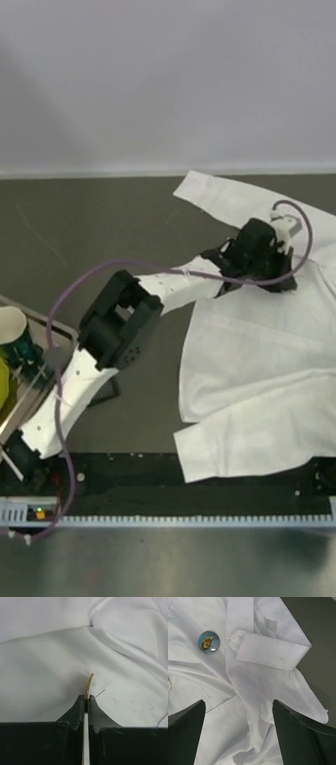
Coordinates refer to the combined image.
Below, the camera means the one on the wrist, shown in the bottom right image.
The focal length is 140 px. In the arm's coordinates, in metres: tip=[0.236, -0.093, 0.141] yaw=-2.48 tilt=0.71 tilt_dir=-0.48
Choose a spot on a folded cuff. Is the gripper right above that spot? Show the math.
Folded cuff: at (270, 651)
Spot straight below the gripper: (258, 680)
Offset right in the picture ≈ 0.017 m
Offset up in the picture ≈ 0.051 m
Picture right, in the arm's axes = (cos(yaw), sin(yaw)) = (cos(-2.48), sin(-2.48)) = (-0.789, -0.614)
Picture up, in the arm's axes = (-sin(yaw), cos(yaw)) = (0.614, -0.789)
Move = offset right × picture right + offset up × picture up = 0.017 × (-0.789, -0.614) + 0.051 × (0.614, -0.789) = (0.018, -0.051) m
New position = tip + move = (0.236, -0.093) + (0.018, -0.051) = (0.254, -0.144) m
Distance to move = √(0.018² + (-0.051)²) = 0.054 m
Lined up (within 0.02 m)? 0.054 ≥ 0.02, so no
